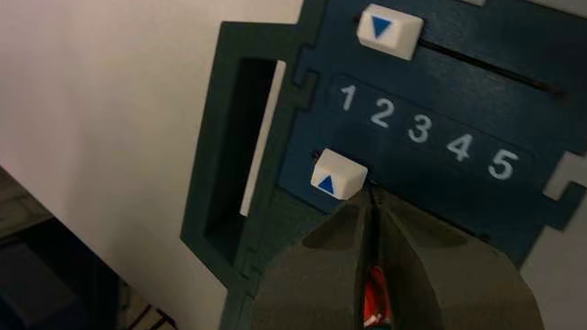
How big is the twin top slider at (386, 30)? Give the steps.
Physical size ≈ 1.9 cm
Edges: (359, 22), (416, 40)
Apparent size = √((416 − 359)² + (40 − 22)²) = 60 px
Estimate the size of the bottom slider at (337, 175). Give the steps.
Physical size ≈ 2.0 cm
Edges: (314, 164), (362, 188)
Apparent size = √((362 − 314)² + (188 − 164)²) = 54 px
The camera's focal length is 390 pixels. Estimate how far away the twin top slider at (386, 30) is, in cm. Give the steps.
Depth = focal length × physical size / apparent size = 390 × 1.9 / 60 = 12.3 cm
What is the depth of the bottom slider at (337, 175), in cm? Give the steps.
Depth = focal length × physical size / apparent size = 390 × 2.0 / 54 = 14.4 cm
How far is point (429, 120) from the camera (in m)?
0.134
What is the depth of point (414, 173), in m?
0.140
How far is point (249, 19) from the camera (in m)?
0.260
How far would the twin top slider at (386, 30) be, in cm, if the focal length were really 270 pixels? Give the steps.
Depth = focal length × physical size / apparent size = 270 × 1.9 / 60 = 8.6 cm
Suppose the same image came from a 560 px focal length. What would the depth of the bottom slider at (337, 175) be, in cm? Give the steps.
Depth = focal length × physical size / apparent size = 560 × 2.0 / 54 = 20.7 cm
